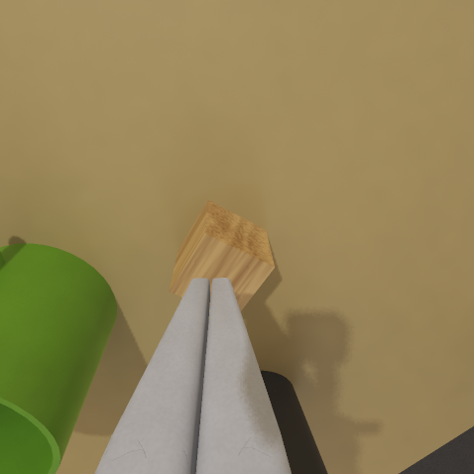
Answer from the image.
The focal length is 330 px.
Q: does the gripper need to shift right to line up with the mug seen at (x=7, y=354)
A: No.
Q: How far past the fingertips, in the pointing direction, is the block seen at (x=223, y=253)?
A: Around 4.0 cm.
